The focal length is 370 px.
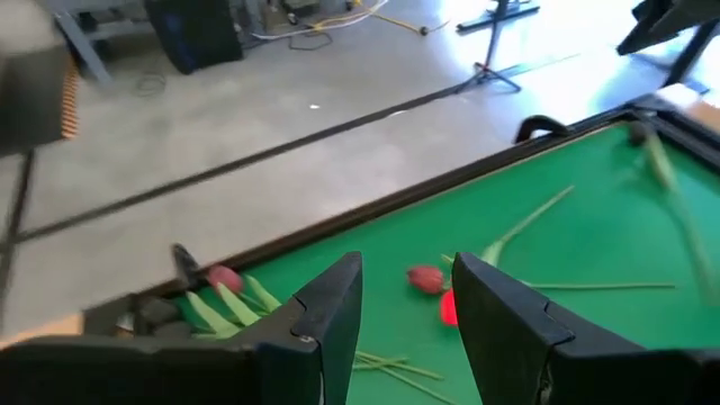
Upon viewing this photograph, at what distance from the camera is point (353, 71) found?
2434mm

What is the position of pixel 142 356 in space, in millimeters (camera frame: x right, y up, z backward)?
(-21, -15, -35)

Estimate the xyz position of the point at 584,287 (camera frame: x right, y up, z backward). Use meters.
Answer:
(0.282, -0.104, -0.462)

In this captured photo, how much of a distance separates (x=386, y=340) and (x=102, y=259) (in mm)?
1590

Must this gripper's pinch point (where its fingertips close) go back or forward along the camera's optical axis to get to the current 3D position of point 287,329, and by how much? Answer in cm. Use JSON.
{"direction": "back", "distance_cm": 4.7}

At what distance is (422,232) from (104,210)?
5.852 ft

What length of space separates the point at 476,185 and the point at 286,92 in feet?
6.478

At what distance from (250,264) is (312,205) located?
3.895 ft

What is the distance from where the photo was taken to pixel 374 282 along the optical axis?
48.1 centimetres

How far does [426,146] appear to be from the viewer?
1906mm

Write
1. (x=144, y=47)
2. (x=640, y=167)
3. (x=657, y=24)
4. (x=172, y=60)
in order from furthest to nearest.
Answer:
(x=144, y=47) > (x=172, y=60) > (x=640, y=167) > (x=657, y=24)

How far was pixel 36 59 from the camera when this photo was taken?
2747 millimetres

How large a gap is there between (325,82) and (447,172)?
1963 millimetres

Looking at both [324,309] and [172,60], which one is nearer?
[324,309]

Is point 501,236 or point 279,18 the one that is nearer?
point 501,236

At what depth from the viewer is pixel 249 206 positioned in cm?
169.4

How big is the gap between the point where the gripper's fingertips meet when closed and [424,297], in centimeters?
37.4

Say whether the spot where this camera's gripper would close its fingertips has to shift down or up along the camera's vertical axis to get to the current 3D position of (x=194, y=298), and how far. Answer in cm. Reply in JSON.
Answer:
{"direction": "down", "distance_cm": 9.5}

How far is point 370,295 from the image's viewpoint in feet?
1.543

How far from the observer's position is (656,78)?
218.6 centimetres

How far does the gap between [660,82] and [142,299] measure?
2.792 meters

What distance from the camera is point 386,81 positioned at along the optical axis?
7.641ft

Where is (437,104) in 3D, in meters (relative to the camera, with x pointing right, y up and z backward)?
(0.434, 0.602, -2.143)

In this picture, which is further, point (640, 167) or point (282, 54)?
point (282, 54)

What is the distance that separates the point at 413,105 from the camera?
215.0 centimetres

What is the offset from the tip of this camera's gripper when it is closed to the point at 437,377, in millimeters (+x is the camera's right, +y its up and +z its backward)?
(72, -171, -293)

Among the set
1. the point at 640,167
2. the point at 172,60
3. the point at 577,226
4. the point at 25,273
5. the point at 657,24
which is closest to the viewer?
the point at 657,24
